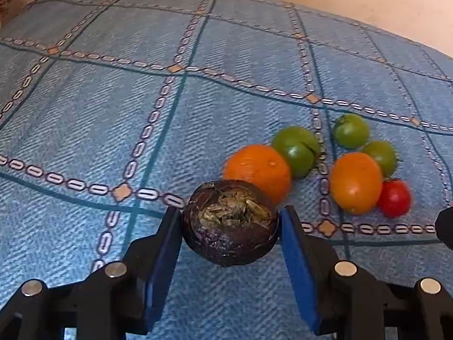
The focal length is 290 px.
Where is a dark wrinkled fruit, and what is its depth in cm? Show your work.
Pixel: (229, 216)
Opposite edges: (182, 223), (277, 223)
Size in pixels = 277 - 182 = 95 px
True size ≈ 3.8 cm
Depth = focal length * true size / size in pixels = 290 * 3.8 / 95 = 11.6 cm
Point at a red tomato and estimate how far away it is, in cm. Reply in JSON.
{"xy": [395, 199], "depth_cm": 17.3}
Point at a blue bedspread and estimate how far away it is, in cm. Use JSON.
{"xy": [116, 96], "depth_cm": 21.2}
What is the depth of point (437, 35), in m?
0.942
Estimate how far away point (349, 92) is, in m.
0.277
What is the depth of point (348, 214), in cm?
18.0
